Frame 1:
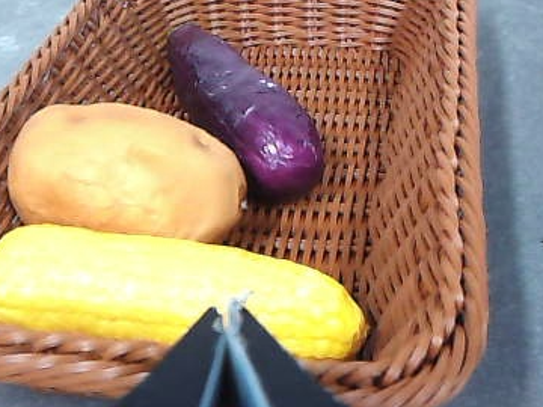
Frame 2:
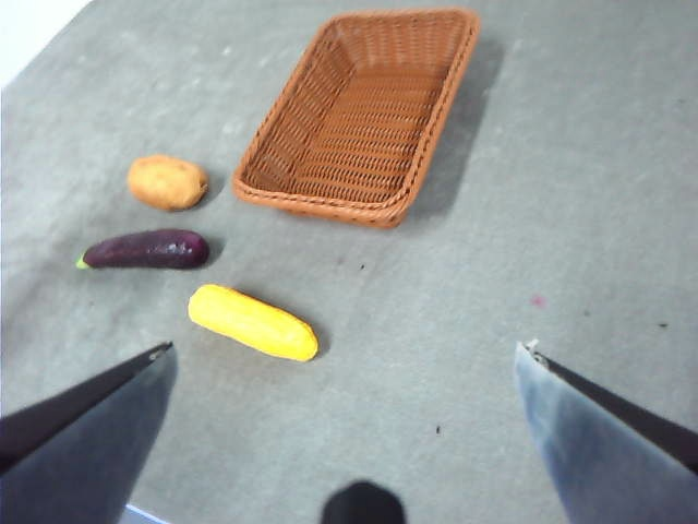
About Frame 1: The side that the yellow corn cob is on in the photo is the left.
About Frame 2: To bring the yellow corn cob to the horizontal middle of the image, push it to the right.
